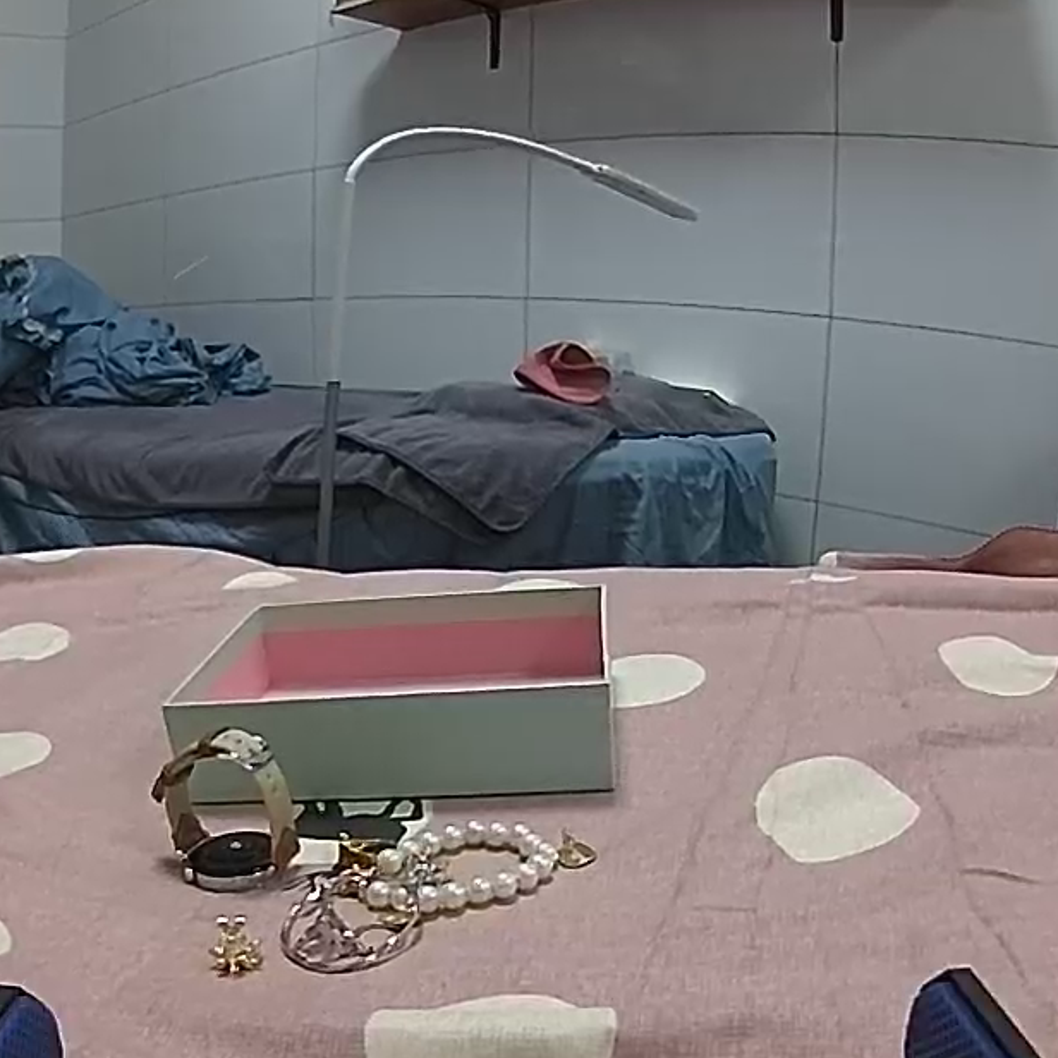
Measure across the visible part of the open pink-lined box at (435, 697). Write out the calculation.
Physical size ≈ 19.6 cm
Endpoints: (162, 715), (611, 686)
Size in the image = √((611 - 162)² + (715 - 686)²) = 450 px
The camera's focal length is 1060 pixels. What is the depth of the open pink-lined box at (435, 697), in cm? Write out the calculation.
Distance = focal length × physical size / size in the image = 1060 × 19.6 / 450 = 46.2 cm
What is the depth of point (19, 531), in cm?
173.2
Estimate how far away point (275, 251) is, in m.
2.22
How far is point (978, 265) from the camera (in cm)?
132.4
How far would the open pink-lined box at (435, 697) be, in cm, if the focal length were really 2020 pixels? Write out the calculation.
Distance = focal length × physical size / size in the image = 2020 × 19.6 / 450 = 88.0 cm
